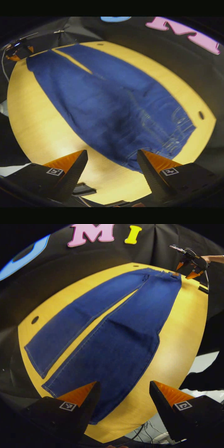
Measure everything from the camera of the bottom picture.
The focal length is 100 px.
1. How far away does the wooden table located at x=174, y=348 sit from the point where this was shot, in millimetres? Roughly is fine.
222 millimetres.
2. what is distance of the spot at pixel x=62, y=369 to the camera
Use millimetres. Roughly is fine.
233 millimetres.
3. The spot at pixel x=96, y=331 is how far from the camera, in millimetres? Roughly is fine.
284 millimetres.
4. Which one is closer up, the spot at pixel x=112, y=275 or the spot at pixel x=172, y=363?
The spot at pixel x=172, y=363.
